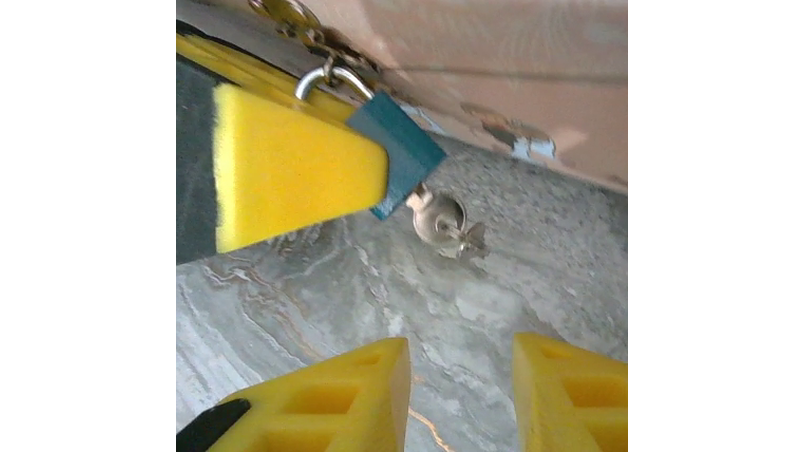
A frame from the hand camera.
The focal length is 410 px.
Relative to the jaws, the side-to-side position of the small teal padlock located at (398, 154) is 1.5 cm left.
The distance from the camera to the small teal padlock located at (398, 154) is 10.3 cm.
